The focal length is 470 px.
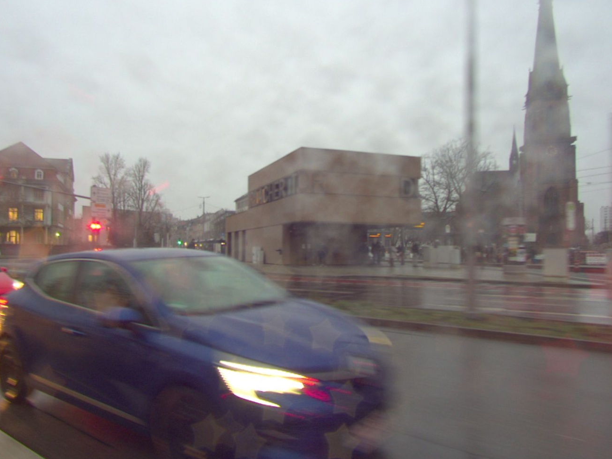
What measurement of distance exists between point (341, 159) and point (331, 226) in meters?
4.92

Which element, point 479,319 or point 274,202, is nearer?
point 479,319

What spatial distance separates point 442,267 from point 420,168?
710cm

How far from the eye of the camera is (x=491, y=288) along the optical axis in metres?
16.4

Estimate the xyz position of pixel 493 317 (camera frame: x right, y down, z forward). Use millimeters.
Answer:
(3434, 1579, 8824)

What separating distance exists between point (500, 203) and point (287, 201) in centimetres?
5747

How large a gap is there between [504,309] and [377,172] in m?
21.6

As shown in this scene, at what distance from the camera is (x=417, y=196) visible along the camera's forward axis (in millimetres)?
33253

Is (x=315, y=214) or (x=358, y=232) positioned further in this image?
(x=358, y=232)

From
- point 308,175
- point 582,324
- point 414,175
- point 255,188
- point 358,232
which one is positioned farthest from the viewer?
point 255,188

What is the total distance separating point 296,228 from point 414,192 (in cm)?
861

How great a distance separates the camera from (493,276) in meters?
23.0

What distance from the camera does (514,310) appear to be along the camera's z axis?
36.4 feet

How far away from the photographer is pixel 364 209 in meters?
31.6

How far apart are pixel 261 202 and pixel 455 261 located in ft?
52.6

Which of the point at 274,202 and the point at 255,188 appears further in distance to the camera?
the point at 255,188

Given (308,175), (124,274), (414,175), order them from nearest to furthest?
(124,274)
(308,175)
(414,175)

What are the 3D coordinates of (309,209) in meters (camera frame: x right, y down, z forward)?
(0.17, -1.20, 30.05)

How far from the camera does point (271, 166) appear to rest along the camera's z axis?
35.7 metres

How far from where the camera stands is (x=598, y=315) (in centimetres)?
1024

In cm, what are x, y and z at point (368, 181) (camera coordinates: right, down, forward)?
(411, -312, 3174)

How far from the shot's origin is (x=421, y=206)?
1313 inches

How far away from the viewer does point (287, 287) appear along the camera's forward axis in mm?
4204
